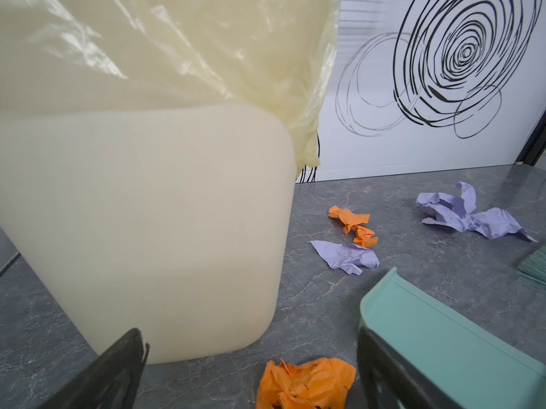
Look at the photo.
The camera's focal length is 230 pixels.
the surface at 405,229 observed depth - 39.7 cm.
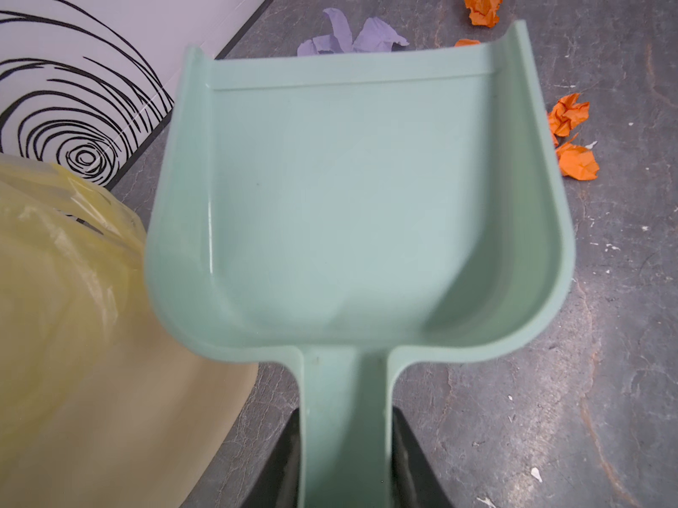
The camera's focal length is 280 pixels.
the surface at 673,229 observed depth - 28.0 cm.
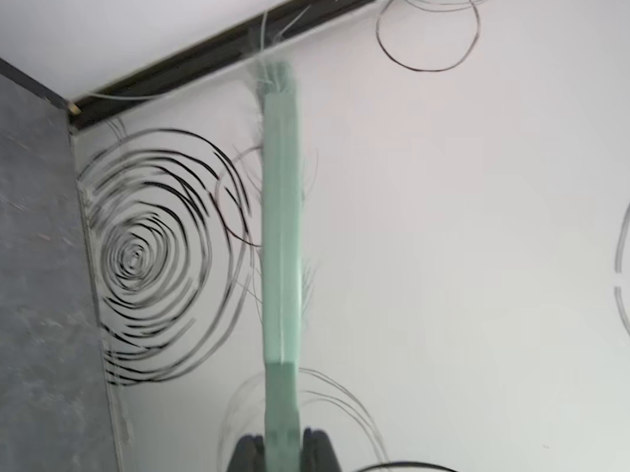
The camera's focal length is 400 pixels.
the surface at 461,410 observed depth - 42.4 cm.
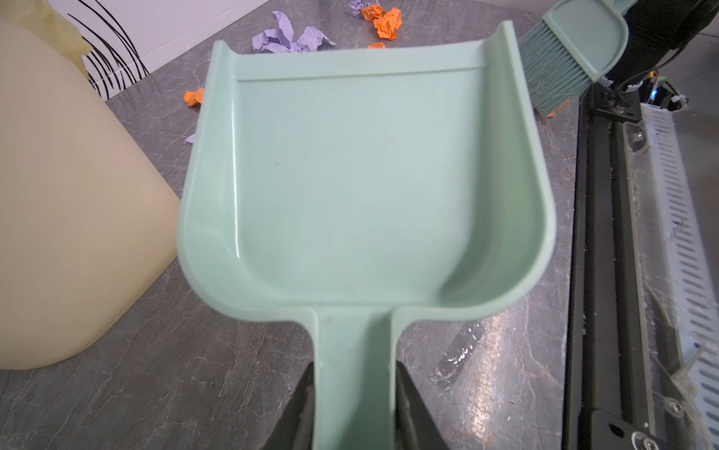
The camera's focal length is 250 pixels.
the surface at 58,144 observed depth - 15.3 cm.
